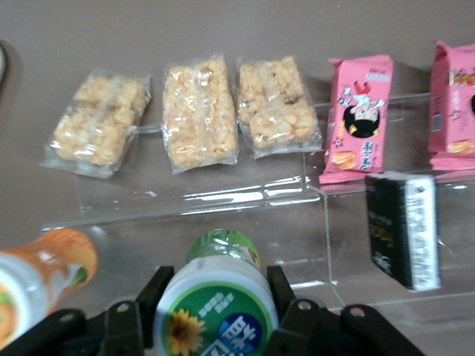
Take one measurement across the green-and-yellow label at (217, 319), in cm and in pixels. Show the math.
Actual size ≈ 4.3 cm
Edge pixels: (165, 319), (270, 319)
Apparent size = 270 − 165 = 105 px
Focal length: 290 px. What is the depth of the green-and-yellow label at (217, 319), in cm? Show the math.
Distance = focal length × actual size / apparent size = 290 × 4.3 / 105 = 11.9 cm
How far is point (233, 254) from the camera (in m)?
0.143
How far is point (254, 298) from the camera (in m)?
0.118
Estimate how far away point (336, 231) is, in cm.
32.1
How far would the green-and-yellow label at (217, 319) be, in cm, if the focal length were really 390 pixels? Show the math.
Distance = focal length × actual size / apparent size = 390 × 4.3 / 105 = 16.0 cm
